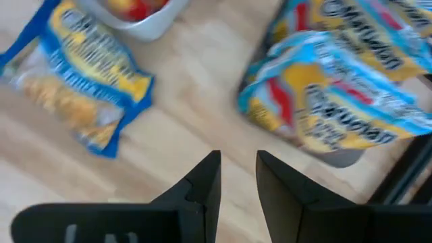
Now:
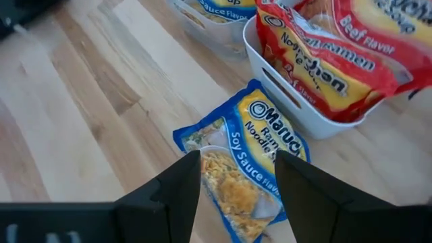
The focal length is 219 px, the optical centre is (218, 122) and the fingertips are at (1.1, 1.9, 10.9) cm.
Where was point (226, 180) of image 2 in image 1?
[61, 101]
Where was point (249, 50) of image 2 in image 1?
out of view
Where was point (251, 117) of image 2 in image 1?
[67, 31]
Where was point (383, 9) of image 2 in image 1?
out of view
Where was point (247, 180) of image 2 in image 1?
[81, 96]
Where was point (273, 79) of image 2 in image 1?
out of view
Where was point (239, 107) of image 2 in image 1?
[52, 22]
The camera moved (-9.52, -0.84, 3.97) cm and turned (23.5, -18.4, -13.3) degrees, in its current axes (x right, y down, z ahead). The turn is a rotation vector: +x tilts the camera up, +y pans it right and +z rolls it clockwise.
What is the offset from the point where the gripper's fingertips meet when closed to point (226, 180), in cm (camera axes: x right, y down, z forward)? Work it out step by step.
Match in image 1: (61, 101)
Lens distortion: small
Corrected for the turn = (61, 101) rotated by (-23.5, 18.4, 13.3) degrees = (146, 165)
Parallax in x = 146 − 226 = -80 px
Pixels from centre = 146 − 218 = -72 px
Depth = (focal length × move right − pixels from centre × move ahead) ÷ parallax = (219 × (-9.52) − (-72) × 3.97) ÷ (-80) = (-2084.88 − (-285.84)) ÷ (-80) = -1799.04 ÷ (-80) = 22.5 cm
Right of the camera = (x − centre x) × depth ÷ focal length = (226 − 218) × 22.5 ÷ 219 = 0.8 cm
Down from the camera = (y − centre y) × depth ÷ focal length = (180 − 122) × 22.5 ÷ 219 = 6.0 cm
Offset = (right, down, depth) − fingertips = (0.8, 6.0, 22.5) − (1.1, 1.9, 10.9) = (-0.3, 4.1, 11.6) cm
Between the fingers? no
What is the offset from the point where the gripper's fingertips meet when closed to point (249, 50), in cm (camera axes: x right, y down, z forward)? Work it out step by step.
Match in image 1: out of view, so can't triangulate
Estimated depth ≈ 21.9 cm
Right of the camera = (x − centre x) × depth ÷ focal length = (249 − 218) × 21.9 ÷ 219 = 3.1 cm
Down from the camera = (y − centre y) × depth ÷ focal length = (50 − 122) × 21.9 ÷ 219 = -7.2 cm
Offset = (right, down, depth) − fingertips = (3.1, -7.2, 21.9) − (1.1, 1.9, 10.9) = (2.0, -9.1, 11.0) cm
Between the fingers? no
